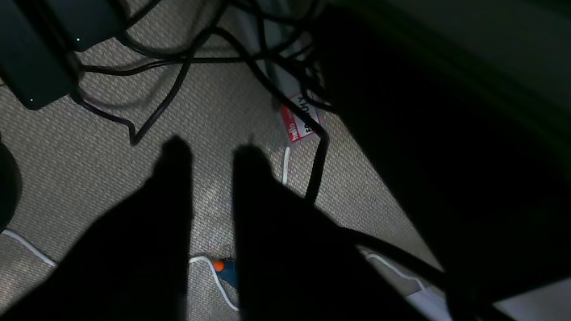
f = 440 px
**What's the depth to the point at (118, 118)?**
About 65.6 centimetres from the camera.

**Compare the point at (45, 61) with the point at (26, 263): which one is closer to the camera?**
The point at (45, 61) is in front.

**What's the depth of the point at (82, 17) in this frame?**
The point at (82, 17) sits about 54.5 centimetres away.

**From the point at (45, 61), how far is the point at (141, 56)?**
It's about 13.1 centimetres.

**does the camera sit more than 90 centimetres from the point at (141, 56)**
No.

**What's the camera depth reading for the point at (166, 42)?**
About 62.1 centimetres from the camera.

